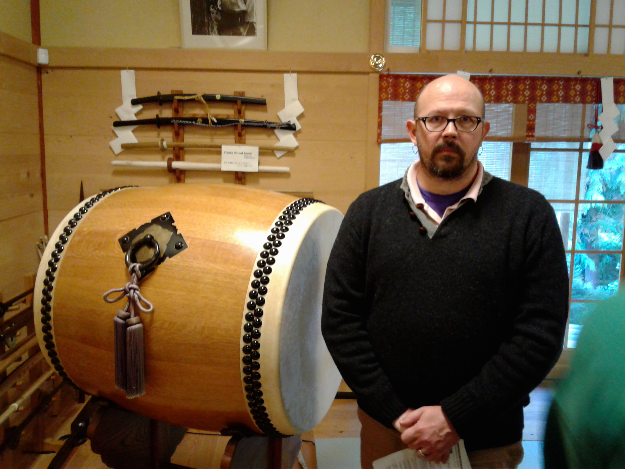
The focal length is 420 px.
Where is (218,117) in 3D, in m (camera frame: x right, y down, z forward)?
(-0.55, -0.69, 2.48)

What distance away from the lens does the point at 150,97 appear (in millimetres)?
2441

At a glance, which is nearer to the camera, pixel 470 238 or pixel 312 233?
pixel 470 238

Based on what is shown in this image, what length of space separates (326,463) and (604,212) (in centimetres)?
237

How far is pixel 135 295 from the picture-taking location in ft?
3.92

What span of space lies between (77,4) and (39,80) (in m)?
0.50

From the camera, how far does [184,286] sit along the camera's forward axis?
1209 mm

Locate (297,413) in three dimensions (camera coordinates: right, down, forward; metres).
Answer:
(-0.05, 0.55, 1.28)

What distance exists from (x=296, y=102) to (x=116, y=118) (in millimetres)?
1086

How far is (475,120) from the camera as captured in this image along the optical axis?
1.11 meters

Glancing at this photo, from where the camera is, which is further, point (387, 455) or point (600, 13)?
point (600, 13)

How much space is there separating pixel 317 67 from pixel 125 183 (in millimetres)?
1347

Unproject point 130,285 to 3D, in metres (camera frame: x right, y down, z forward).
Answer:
(-0.52, 0.15, 1.20)

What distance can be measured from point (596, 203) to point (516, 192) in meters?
2.11

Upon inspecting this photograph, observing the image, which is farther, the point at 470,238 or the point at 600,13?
the point at 600,13

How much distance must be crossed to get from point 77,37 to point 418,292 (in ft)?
8.32

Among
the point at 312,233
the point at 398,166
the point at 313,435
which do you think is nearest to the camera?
the point at 312,233

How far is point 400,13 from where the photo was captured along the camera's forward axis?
99.0 inches

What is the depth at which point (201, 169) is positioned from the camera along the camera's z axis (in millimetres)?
2490

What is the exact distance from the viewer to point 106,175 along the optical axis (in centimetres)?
255

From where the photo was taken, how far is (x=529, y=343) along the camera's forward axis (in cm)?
101

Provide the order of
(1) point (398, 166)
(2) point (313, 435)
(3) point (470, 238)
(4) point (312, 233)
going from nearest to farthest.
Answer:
(3) point (470, 238) < (4) point (312, 233) < (2) point (313, 435) < (1) point (398, 166)

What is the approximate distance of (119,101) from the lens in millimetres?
2514
